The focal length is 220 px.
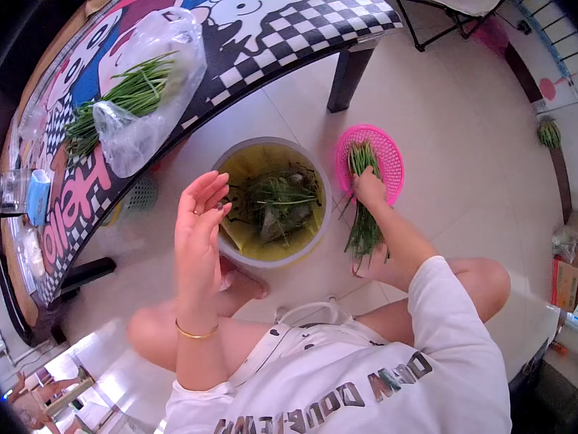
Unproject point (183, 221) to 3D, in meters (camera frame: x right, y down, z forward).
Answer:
(-0.120, 0.005, 0.234)

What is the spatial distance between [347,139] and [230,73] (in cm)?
47.1

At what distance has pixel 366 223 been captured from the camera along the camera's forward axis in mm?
600

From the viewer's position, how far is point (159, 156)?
1.027 ft

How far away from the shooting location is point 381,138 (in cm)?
63.8

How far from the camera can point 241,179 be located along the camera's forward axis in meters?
0.528

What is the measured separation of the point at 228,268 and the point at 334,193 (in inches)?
16.49

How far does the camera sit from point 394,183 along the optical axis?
64.2 cm

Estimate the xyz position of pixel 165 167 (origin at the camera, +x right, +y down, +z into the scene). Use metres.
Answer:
(-0.465, -0.186, 0.731)

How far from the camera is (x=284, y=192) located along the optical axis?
1.775ft

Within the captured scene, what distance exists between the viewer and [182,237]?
223 millimetres

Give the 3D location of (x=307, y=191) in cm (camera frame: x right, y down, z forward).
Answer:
(4.6, -6.5, 55.9)

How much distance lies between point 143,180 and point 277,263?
55.0 cm

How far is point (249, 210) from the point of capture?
1.911ft

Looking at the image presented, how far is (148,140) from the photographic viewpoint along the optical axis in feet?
0.807
